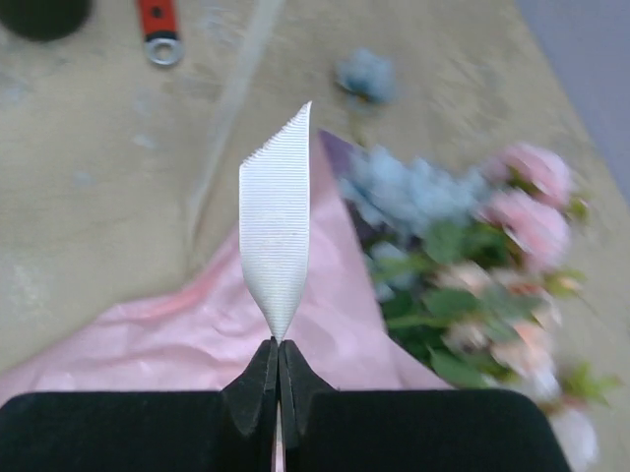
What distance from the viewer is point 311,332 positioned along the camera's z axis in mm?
297

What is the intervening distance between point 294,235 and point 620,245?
0.47 metres

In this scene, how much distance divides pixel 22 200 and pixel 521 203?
0.44 meters

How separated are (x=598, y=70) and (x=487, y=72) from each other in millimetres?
106

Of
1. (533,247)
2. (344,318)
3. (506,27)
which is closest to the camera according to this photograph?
(344,318)

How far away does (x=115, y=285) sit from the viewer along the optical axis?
37.6 cm

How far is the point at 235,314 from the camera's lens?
1.003 ft

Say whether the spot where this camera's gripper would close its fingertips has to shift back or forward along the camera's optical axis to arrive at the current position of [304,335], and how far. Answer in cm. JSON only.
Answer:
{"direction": "forward", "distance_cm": 15.3}

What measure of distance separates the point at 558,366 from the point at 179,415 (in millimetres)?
493

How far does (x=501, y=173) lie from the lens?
1.354 feet

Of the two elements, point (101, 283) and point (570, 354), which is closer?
point (101, 283)

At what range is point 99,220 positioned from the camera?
384 mm

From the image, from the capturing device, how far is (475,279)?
374mm

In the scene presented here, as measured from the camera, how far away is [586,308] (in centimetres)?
45.7

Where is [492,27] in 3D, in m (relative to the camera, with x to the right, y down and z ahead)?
(0.202, -0.239, 0.502)

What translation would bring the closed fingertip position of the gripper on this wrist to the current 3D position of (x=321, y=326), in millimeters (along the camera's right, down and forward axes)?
(17, 25, 151)

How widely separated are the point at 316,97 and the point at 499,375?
31.7 centimetres

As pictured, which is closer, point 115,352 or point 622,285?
point 115,352

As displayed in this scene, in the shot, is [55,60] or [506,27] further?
[506,27]

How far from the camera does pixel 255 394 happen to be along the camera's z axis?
0.09 meters

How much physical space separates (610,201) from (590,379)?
7.83 inches

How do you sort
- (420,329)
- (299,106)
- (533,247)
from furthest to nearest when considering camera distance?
(299,106)
(420,329)
(533,247)

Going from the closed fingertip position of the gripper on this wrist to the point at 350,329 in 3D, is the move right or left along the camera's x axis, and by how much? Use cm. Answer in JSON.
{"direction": "right", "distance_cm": 3.6}

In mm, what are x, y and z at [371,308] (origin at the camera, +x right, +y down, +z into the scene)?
(38, 49, 293)

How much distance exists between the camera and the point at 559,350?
44.2cm

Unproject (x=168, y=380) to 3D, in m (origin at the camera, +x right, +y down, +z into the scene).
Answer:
(-0.110, 0.108, 0.311)

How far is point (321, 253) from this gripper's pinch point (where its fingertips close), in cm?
16.2
